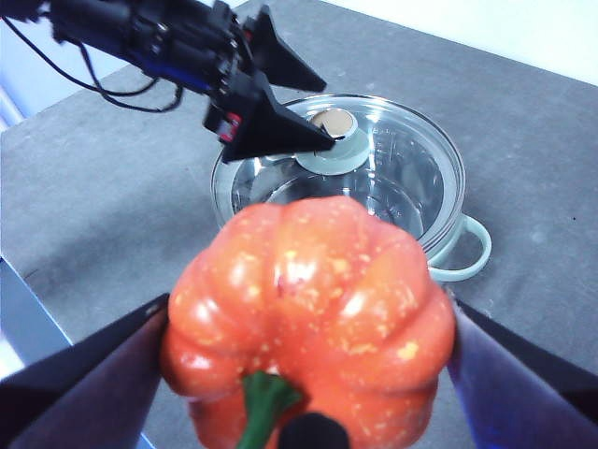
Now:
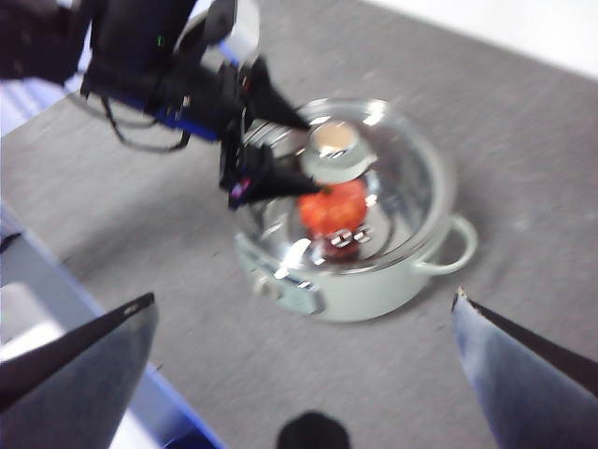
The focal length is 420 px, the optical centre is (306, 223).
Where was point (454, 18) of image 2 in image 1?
[457, 31]
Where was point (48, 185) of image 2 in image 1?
[22, 193]
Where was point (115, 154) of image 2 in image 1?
[97, 162]
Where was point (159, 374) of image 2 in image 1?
hidden
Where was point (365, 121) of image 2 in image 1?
[365, 118]
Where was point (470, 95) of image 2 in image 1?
[476, 105]
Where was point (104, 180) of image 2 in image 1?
[83, 187]
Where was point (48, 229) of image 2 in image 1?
[17, 238]
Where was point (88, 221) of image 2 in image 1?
[61, 230]
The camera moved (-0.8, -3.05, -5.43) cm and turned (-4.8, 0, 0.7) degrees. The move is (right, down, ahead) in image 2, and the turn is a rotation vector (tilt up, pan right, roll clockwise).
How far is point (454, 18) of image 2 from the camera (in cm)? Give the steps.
Same point in image 1: (457, 31)
Lens distortion: small
With the camera's turn undone = (457, 31) rotated by (4.8, 0, -0.7) degrees = (461, -15)
Parallax in y = -15 - 18 = -33 px
Pixels from centre = -15 - 223 = -238 px
Depth = (focal length * move down - pixels from centre * move ahead) / parallax = (420 * (-3.05) - (-238) * (-5.43)) / (-33) = (-1281 - 1292.34) / (-33) = -2573.34 / (-33) = 78.0 cm
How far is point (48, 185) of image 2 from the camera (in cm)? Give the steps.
Same point in image 1: (22, 193)
Lens distortion: small
With the camera's turn undone = (22, 193) rotated by (4.8, 0, -0.7) degrees = (19, 161)
Parallax in x = 19 - 48 = -29 px
Pixels from centre = 19 - 306 = -287 px
Depth = (focal length * move right - pixels from centre * move ahead) / parallax = (420 * (-0.8) - (-287) * (-5.43)) / (-29) = (-336 - 1558.41) / (-29) = -1894.41 / (-29) = 65.3 cm
